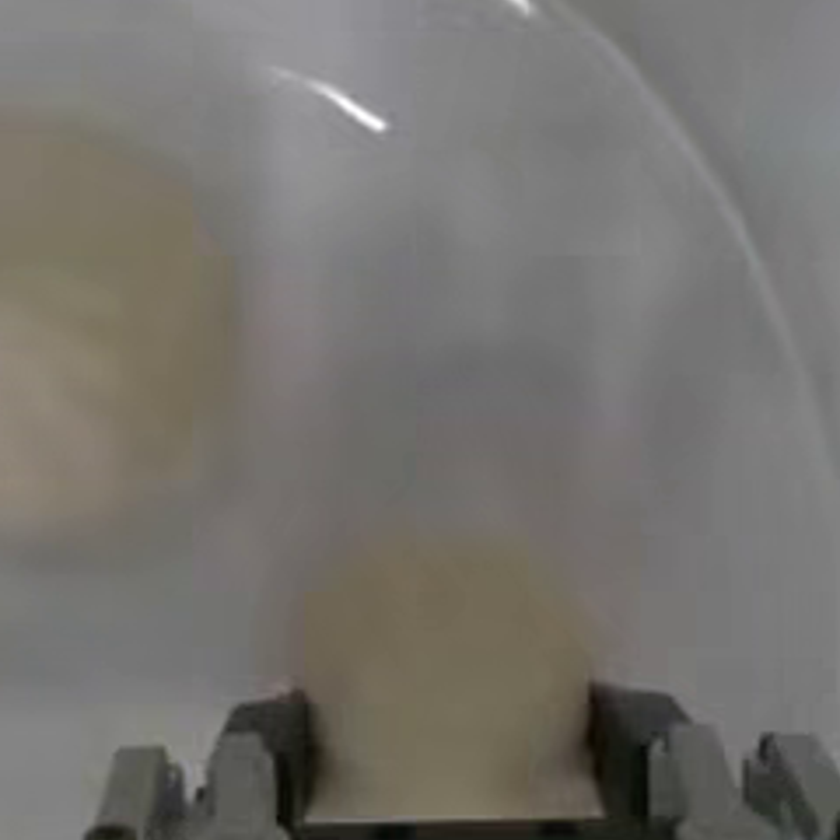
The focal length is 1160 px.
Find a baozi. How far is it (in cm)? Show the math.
Pixel: (432, 645)
Endpoints: (299, 684), (593, 671)
Apparent size = √((593 − 299)² + (684 − 671)²) = 294 px
True size ≈ 5.8 cm
Distance from the camera = focal length × true size ÷ apparent size = 1160 × 5.8 ÷ 294 = 22.9 cm
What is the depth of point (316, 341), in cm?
24.6
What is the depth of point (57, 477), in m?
0.238
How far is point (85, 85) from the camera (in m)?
0.234
